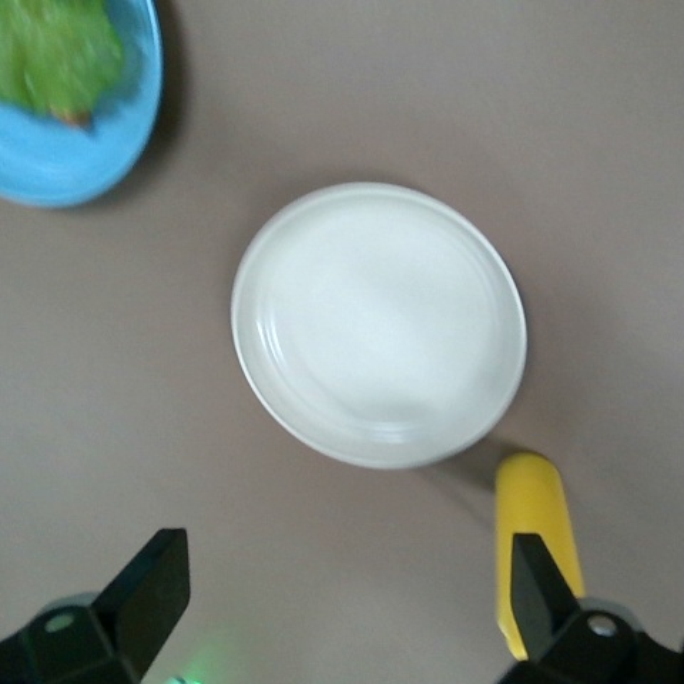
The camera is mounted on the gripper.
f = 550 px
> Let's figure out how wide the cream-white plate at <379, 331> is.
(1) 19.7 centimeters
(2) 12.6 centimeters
1
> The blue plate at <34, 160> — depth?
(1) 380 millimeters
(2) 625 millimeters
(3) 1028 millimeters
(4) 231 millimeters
1
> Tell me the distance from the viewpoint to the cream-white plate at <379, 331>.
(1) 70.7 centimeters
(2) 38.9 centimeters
2
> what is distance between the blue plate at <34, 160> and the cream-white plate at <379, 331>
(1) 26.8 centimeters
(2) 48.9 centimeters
1
